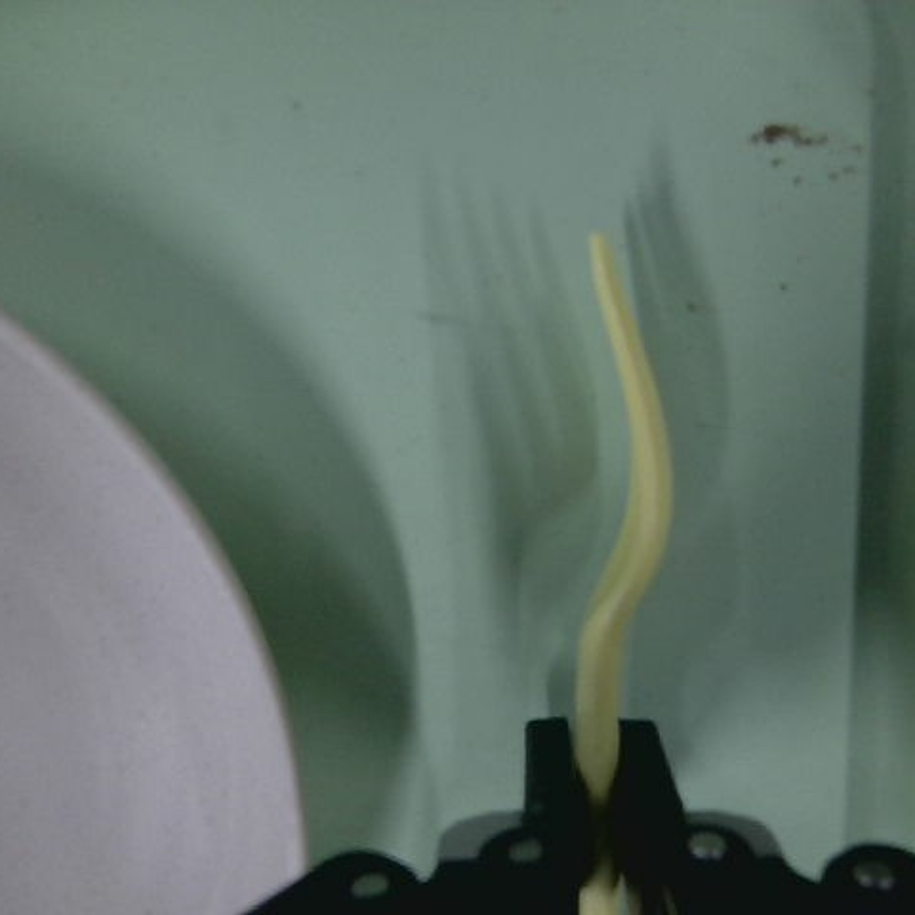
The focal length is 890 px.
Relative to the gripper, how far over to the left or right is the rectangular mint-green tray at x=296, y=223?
Approximately 5 cm left.
